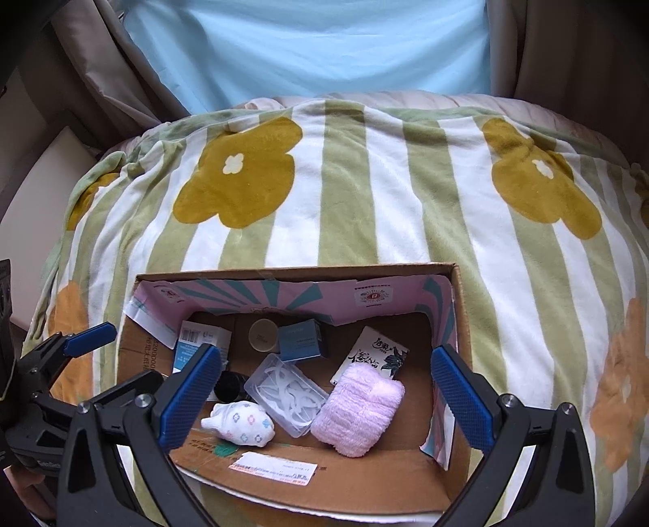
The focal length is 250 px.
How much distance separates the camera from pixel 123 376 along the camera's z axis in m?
0.166

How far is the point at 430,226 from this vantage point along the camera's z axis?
0.849 ft

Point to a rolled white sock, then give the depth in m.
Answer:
(239,422), 0.159 m

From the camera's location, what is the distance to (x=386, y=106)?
1.309 feet

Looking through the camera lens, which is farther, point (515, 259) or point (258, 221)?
point (258, 221)

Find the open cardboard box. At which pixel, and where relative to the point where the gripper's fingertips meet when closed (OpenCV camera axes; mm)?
(284, 273), offset (-28, -38, 33)

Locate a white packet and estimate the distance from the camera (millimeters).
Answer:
(375, 353), 193 millimeters

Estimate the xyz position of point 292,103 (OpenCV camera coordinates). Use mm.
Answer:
(-73, -382, 452)

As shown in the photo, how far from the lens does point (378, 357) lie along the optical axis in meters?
0.191

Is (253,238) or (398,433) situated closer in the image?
(398,433)

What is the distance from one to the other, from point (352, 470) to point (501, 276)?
0.229 meters

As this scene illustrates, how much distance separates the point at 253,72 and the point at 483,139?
0.639 meters

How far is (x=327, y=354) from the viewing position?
0.213 metres

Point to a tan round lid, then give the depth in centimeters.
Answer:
(262, 335), 21.9 centimeters

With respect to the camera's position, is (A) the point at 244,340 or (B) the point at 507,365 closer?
(B) the point at 507,365

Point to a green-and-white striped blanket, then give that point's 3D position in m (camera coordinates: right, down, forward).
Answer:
[345,211], at (0.023, -0.075, 0.284)

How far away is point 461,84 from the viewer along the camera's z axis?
45.2 centimetres

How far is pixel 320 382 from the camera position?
208mm

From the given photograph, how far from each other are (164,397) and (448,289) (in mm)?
156

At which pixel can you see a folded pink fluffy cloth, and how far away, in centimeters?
(359, 410), 14.8 centimeters

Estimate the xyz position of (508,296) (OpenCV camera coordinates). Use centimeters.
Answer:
(18.7, 2.1, 20.4)

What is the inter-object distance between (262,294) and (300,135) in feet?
0.949

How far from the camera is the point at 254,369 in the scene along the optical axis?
0.746ft
